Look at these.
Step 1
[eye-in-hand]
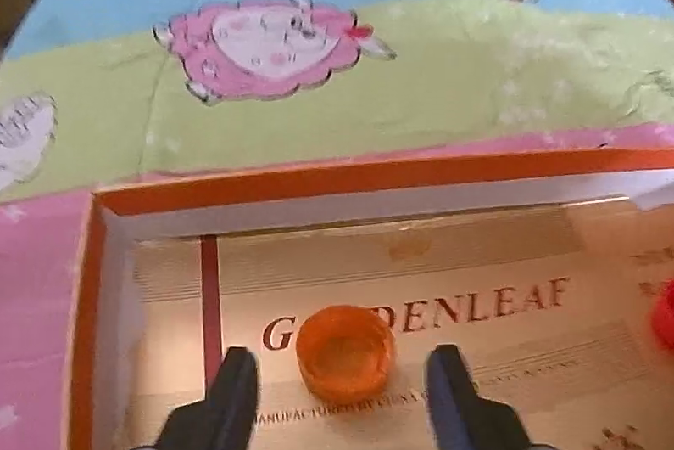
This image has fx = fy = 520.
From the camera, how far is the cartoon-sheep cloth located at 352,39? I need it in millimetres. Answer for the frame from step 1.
I'd estimate 285 mm.
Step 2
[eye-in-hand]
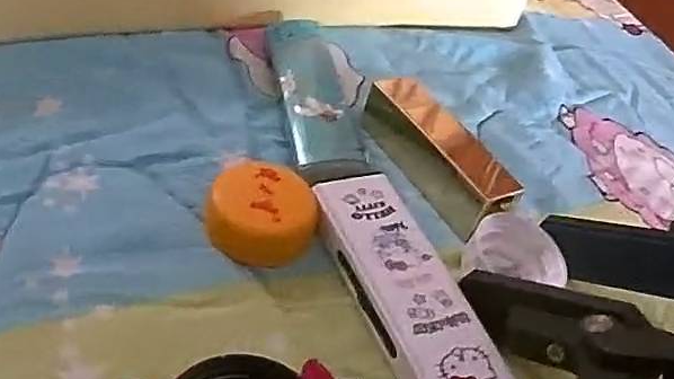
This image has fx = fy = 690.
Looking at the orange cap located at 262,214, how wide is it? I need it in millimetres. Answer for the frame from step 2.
Around 31 mm, I'd say.
